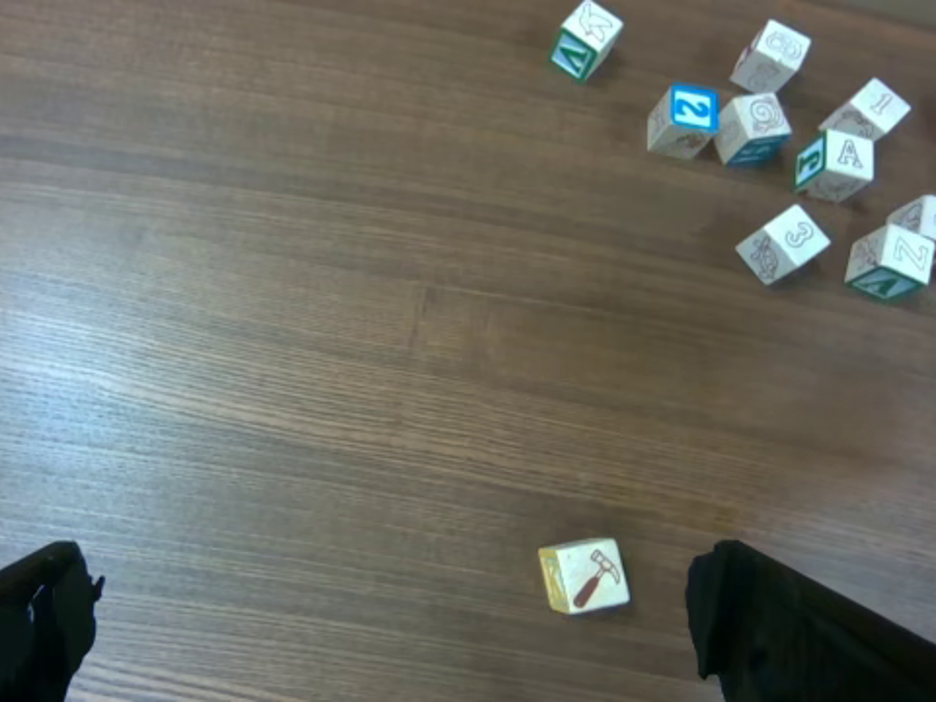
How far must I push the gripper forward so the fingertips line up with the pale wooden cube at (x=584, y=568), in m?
0.152 meters.

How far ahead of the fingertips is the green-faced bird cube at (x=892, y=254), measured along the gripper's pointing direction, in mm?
283 millimeters.

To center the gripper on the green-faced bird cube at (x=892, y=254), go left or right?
Right.

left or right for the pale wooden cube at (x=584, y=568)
Right.

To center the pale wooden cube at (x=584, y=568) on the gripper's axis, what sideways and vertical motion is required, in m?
Right 0.086 meters / down 0.150 meters.

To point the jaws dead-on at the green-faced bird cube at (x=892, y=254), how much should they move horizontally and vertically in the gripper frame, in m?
Right 0.286 meters / down 0.037 meters.

